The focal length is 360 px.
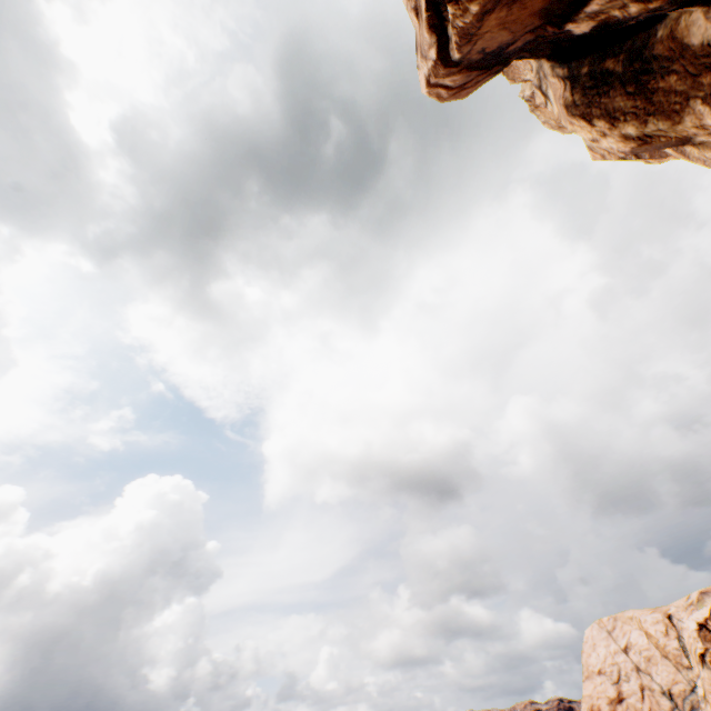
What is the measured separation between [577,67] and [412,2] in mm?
3261

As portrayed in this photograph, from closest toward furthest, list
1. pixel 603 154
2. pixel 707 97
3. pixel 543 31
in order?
pixel 707 97 < pixel 543 31 < pixel 603 154

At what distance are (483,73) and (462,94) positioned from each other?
3.04 ft

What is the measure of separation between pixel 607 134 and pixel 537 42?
2003 millimetres

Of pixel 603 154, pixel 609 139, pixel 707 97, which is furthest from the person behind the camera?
pixel 603 154

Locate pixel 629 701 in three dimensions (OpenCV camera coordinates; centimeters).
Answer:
(5277, 6668, 6850)

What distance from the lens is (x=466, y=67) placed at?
21.4 ft

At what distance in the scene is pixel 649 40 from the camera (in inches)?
213

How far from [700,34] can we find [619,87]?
1.14 m

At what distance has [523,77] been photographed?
1400 cm

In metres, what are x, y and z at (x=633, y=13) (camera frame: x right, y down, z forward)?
(3.67, -4.50, 4.69)

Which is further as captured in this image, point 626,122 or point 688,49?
point 626,122

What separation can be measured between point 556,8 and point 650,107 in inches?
82.3

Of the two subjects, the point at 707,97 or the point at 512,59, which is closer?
the point at 707,97

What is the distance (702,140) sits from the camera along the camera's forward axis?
535cm

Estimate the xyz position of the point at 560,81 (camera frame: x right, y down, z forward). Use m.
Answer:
(3.99, -5.33, 6.91)

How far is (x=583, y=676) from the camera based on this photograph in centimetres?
7731

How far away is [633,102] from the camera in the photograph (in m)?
5.72

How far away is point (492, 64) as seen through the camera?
6.60 metres

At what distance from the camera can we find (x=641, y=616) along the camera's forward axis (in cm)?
7206

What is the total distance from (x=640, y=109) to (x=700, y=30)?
1.02 meters

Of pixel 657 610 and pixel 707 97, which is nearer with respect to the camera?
pixel 707 97

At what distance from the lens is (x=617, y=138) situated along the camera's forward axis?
6199mm
